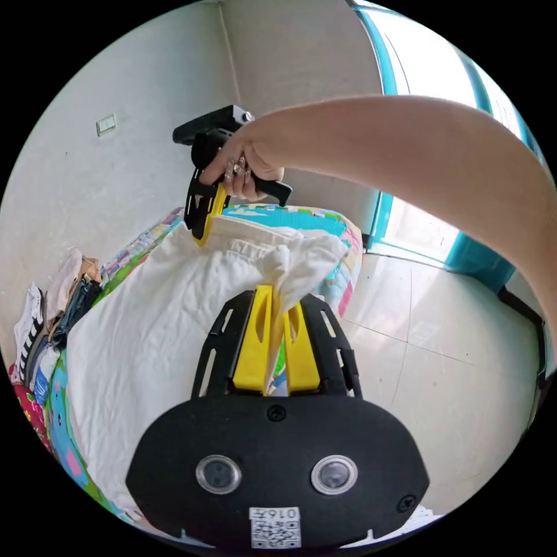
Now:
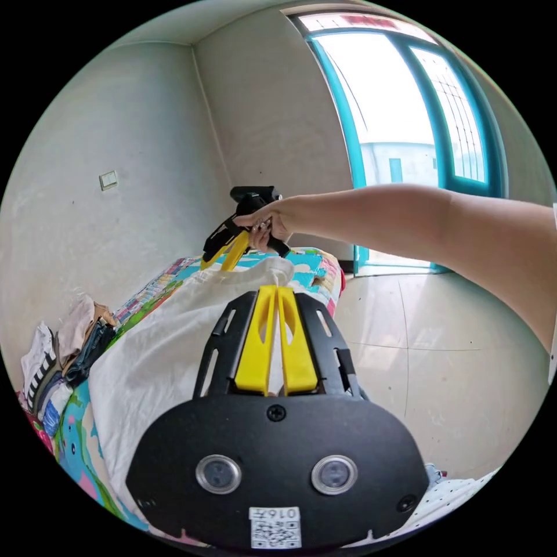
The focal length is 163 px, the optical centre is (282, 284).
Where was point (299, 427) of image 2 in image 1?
on the gripper
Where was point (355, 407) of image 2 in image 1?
on the gripper
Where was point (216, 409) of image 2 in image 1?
on the gripper
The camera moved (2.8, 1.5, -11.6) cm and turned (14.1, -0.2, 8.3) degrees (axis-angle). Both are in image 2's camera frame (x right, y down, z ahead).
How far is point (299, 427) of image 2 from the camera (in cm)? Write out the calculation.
In image 1: it moves with the camera, so can't triangulate
Depth by eye: about 4.0 cm
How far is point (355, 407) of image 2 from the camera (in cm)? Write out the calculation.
In image 1: it moves with the camera, so can't triangulate
Depth by eye: about 4.5 cm
